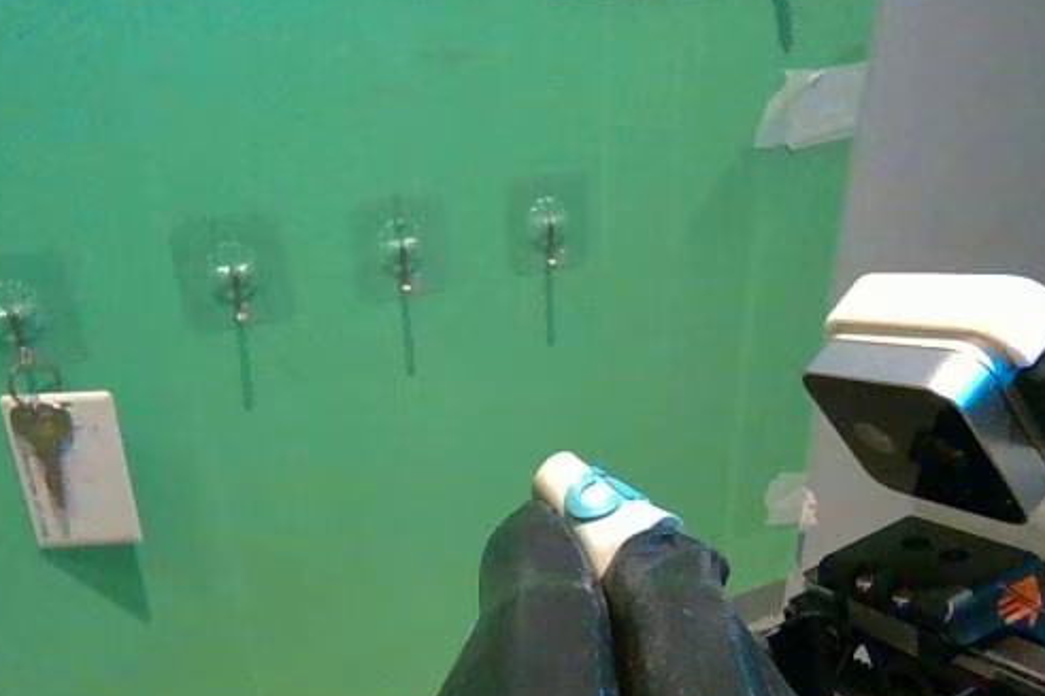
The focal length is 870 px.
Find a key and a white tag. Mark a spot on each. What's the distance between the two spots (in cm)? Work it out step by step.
Key: pixel (41, 424), depth ≈ 40.3 cm
White tag: pixel (98, 514), depth ≈ 42.7 cm
Offset across the image ≈ 4.5 cm
Depth offset = 42.7 - 40.3 = 2.4 cm
Straight-line distance = √(offset across the image² + depth offset²) = √(4.5² + 2.4²) = 5.1 cm
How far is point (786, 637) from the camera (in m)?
0.194
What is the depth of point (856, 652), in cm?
18.7
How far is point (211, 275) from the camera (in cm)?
42.6
